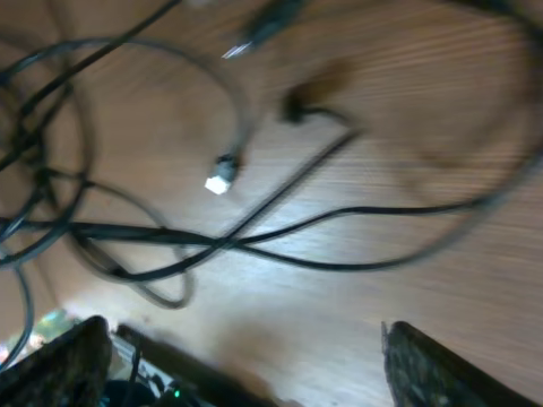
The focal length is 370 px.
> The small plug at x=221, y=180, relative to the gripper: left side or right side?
left
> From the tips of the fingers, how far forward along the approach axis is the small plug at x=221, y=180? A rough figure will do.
7 inches
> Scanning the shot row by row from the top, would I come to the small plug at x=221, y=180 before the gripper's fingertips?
yes
